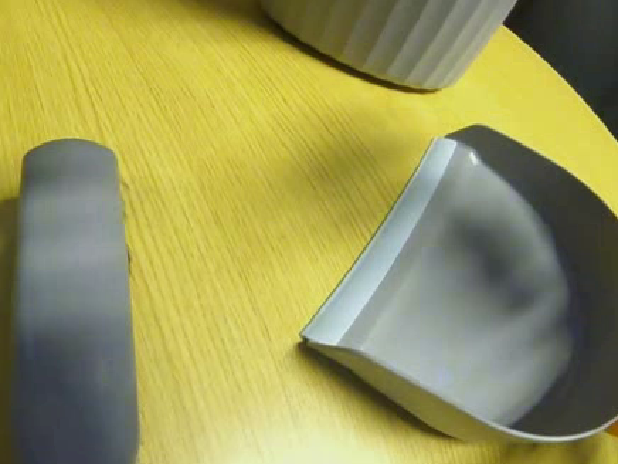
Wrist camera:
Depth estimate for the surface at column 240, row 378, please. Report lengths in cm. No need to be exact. 16
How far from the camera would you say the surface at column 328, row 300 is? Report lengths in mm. 201
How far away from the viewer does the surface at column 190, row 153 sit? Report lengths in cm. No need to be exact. 22
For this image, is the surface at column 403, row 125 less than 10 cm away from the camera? no
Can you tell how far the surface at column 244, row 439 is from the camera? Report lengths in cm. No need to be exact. 15
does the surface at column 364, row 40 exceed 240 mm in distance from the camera yes
